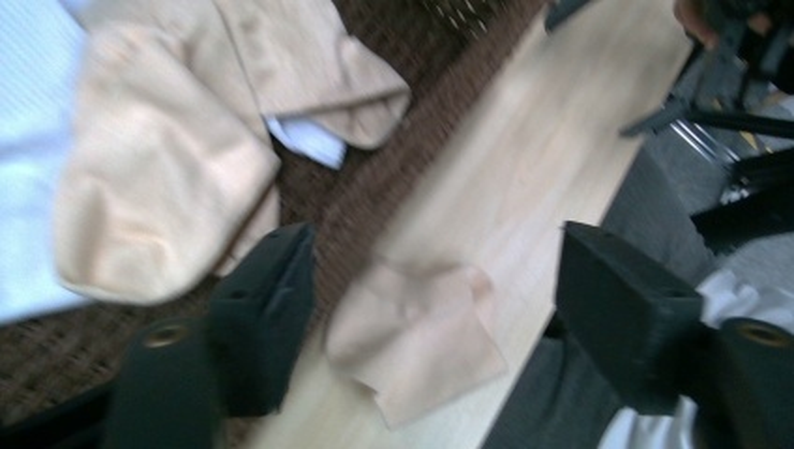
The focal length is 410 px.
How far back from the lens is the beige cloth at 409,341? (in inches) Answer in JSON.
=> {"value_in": 10.2}
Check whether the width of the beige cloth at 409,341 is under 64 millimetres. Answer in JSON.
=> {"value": false}
